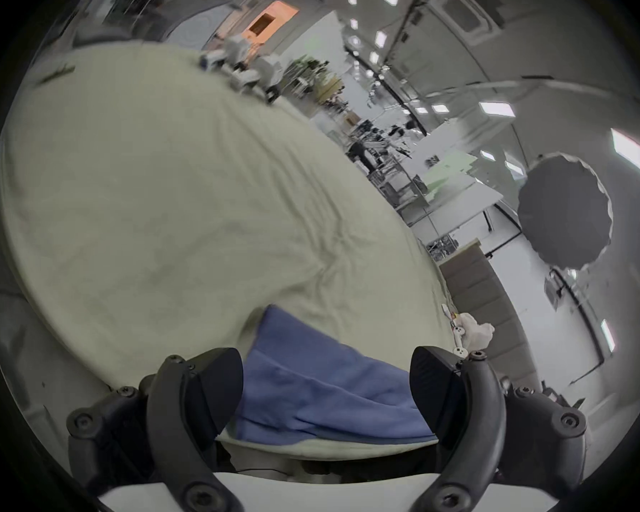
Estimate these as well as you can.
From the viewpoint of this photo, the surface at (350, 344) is 0.26 m away.
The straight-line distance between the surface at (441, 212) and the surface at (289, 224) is 3.64 m.
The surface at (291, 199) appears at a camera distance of 0.35 m.
